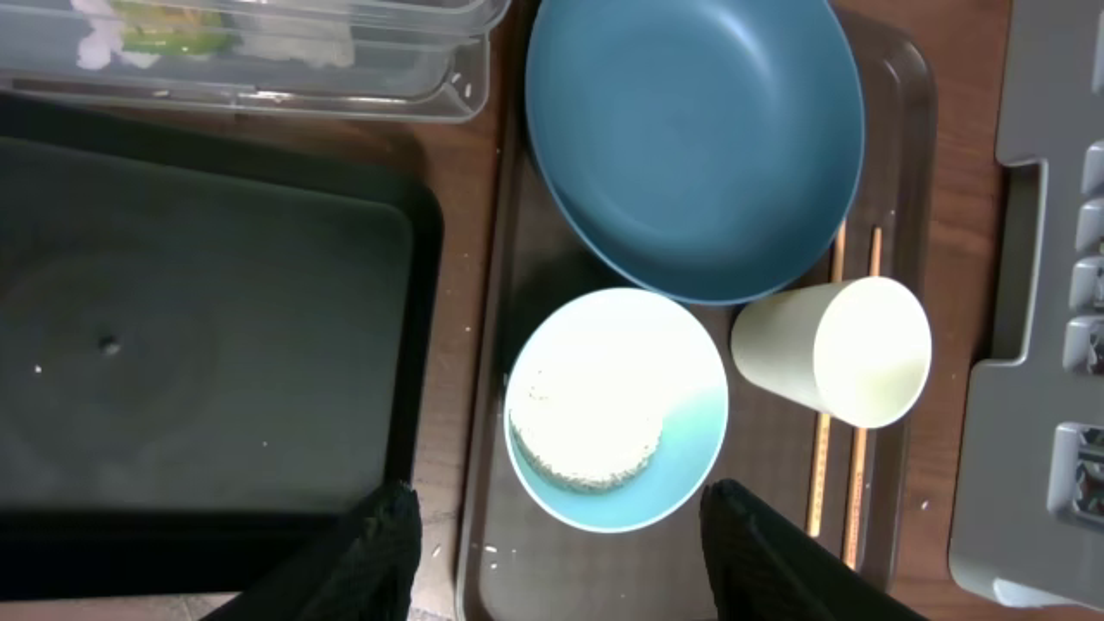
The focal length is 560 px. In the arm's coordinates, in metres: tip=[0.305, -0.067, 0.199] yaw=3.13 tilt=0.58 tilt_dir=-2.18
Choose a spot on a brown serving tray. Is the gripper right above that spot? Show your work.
Brown serving tray: at (545, 570)
Where the gripper would land: (418, 381)
Error right in the picture ≈ 0.070 m
Error up in the picture ≈ -0.108 m
Picture right, in the arm's axes = (cos(yaw), sin(yaw)) = (cos(3.13), sin(3.13)) = (-1.000, 0.012)
Picture up, in the arm's axes = (-sin(yaw), cos(yaw)) = (-0.012, -1.000)
Move = error right * picture right + error up * picture up = 0.070 * (-1.000, 0.012) + (-0.108) * (-0.012, -1.000) = (-0.069, 0.109) m
New position = tip + move = (0.305, -0.067) + (-0.069, 0.109) = (0.236, 0.042) m
Length of the move = sqrt((-0.069)^2 + 0.109^2) = 0.129 m
Lined up (within 0.02 m)? 0.129 >= 0.02, so no
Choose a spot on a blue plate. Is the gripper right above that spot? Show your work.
Blue plate: at (696, 94)
Where the gripper would land: (418, 381)
Error right in the picture ≈ 0.159 m
Error up in the picture ≈ 0.167 m
Picture right, in the arm's axes = (cos(yaw), sin(yaw)) = (cos(3.13), sin(3.13)) = (-1.000, 0.012)
Picture up, in the arm's axes = (-sin(yaw), cos(yaw)) = (-0.012, -1.000)
Move = error right * picture right + error up * picture up = 0.159 * (-1.000, 0.012) + 0.167 * (-0.012, -1.000) = (-0.161, -0.165) m
New position = tip + move = (0.305, -0.067) + (-0.161, -0.165) = (0.144, -0.232) m
Length of the move = sqrt((-0.161)^2 + (-0.165)^2) = 0.231 m
Lined up (within 0.02 m)? 0.231 >= 0.02, so no
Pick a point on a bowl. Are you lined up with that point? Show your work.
Bowl: at (623, 333)
Where the gripper would land: (418, 381)
Error right in the picture ≈ 0.105 m
Error up in the picture ≈ 0.024 m
Picture right, in the arm's axes = (cos(yaw), sin(yaw)) = (cos(3.13), sin(3.13)) = (-1.000, 0.012)
Picture up, in the arm's axes = (-sin(yaw), cos(yaw)) = (-0.012, -1.000)
Move = error right * picture right + error up * picture up = 0.105 * (-1.000, 0.012) + 0.024 * (-0.012, -1.000) = (-0.105, -0.023) m
New position = tip + move = (0.305, -0.067) + (-0.105, -0.023) = (0.200, -0.090) m
Length of the move = sqrt((-0.105)^2 + (-0.023)^2) = 0.107 m
Lined up (within 0.02 m)? 0.107 >= 0.02, so no
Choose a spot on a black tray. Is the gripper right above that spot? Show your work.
Black tray: at (219, 264)
Where the gripper would land: (418, 381)
Error right in the picture ≈ -0.091 m
Error up in the picture ≈ 0.056 m
Picture right, in the arm's axes = (cos(yaw), sin(yaw)) = (cos(3.13), sin(3.13)) = (-1.000, 0.012)
Picture up, in the arm's axes = (-sin(yaw), cos(yaw)) = (-0.012, -1.000)
Move = error right * picture right + error up * picture up = -0.091 * (-1.000, 0.012) + 0.056 * (-0.012, -1.000) = (0.090, -0.057) m
New position = tip + move = (0.305, -0.067) + (0.090, -0.057) = (0.395, -0.124) m
Length of the move = sqrt(0.090^2 + (-0.057)^2) = 0.107 m
Lined up (within 0.02 m)? 0.107 >= 0.02, so no
